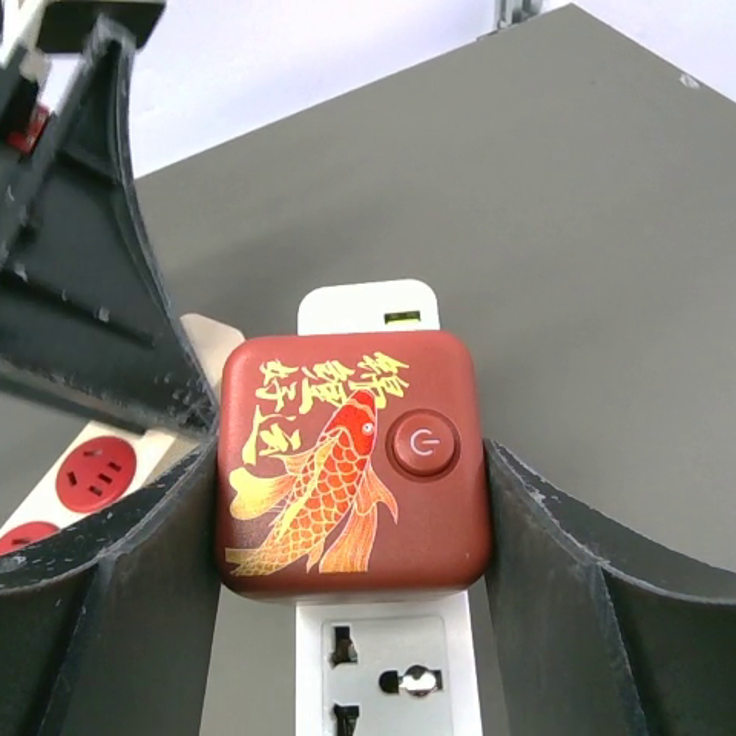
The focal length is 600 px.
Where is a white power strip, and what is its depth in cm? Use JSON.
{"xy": [388, 640], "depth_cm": 19.0}
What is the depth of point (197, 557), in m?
0.110
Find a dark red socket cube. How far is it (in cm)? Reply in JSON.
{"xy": [353, 491], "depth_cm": 12.0}
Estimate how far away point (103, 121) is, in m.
0.167
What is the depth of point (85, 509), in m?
0.250
